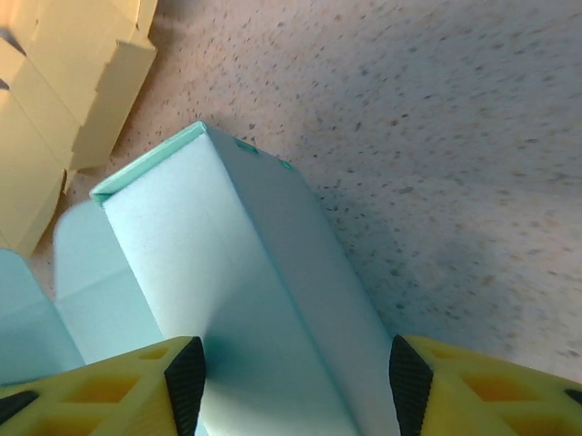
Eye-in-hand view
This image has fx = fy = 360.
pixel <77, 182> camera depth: 30.8 cm
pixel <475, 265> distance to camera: 17.3 cm
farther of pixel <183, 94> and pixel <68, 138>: pixel <68, 138>
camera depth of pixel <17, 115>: 35.5 cm
